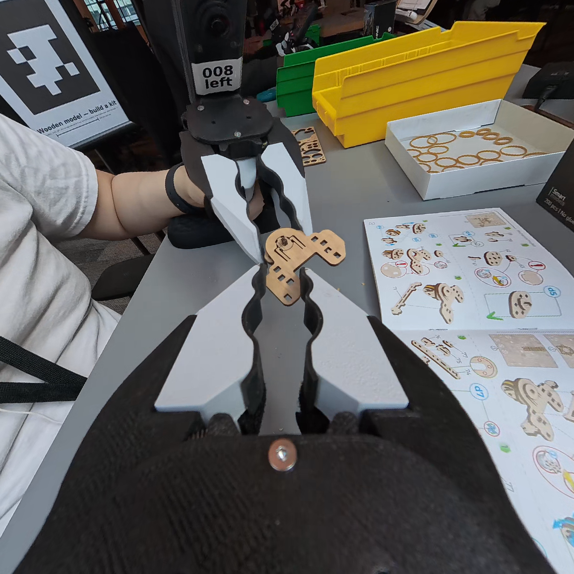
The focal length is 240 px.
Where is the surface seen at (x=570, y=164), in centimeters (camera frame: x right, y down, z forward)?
(25.9, -11.1, 21.9)

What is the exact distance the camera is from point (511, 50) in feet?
1.134

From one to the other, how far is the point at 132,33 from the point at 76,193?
4.193ft

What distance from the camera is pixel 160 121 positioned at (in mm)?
1025

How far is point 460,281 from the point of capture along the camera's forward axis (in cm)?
20.1

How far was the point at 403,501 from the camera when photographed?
0.143 ft

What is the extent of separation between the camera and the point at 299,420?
0.167 metres

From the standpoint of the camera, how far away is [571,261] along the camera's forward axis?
20.6 cm

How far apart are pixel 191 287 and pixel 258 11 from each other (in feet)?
13.127

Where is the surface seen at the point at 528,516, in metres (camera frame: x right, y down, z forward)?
(0.119, 0.113, 0.119)

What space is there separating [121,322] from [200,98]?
0.231 metres

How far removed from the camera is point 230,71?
0.190m

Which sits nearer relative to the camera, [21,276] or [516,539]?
[516,539]

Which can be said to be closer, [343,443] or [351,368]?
[343,443]

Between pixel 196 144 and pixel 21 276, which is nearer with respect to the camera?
pixel 196 144

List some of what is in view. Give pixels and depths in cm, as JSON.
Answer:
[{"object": "grey counter", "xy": [201, 288], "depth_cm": 27.0}]

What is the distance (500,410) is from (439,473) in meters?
0.145

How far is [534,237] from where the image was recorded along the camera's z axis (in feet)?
0.756
